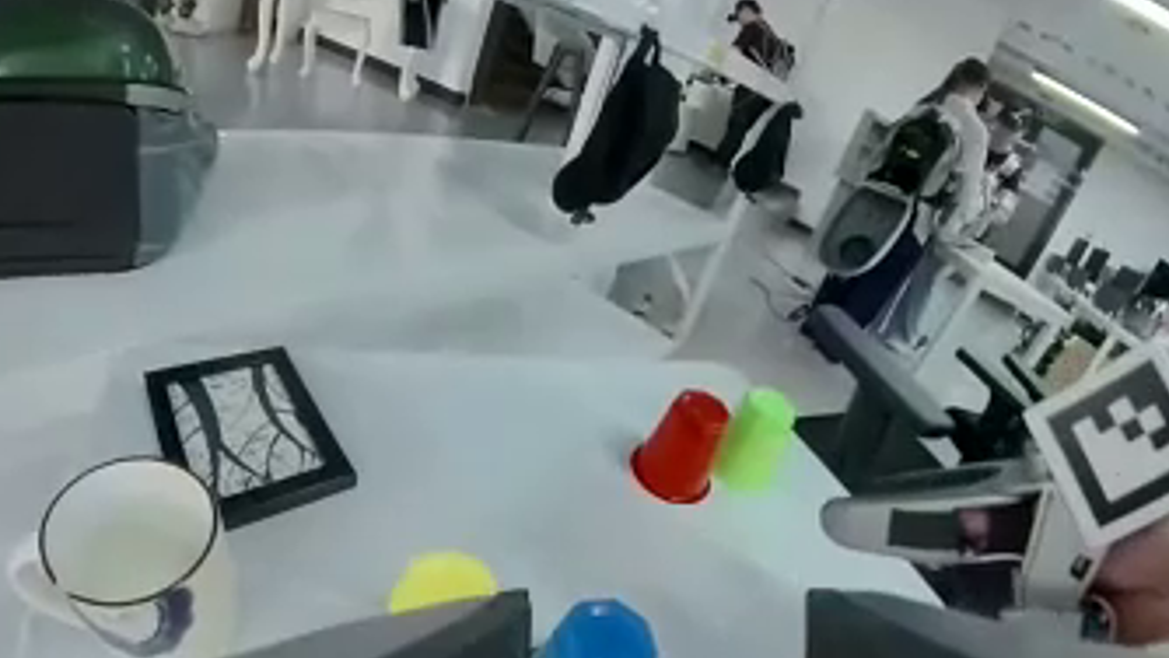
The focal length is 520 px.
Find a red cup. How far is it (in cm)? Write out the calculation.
Pixel: (677, 456)
Edge pixels: (656, 492), (723, 402)
Span in pixels = √((723 − 656)² + (492 − 402)²) = 112 px
Physical span ≈ 9.2 cm
Distance = focal length × physical span / span in pixels = 520 × 9.2 / 112 = 42.7 cm
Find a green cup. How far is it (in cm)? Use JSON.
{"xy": [761, 432], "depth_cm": 44.9}
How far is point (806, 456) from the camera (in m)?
0.543
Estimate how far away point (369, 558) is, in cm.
28.0
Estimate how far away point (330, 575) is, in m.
0.259
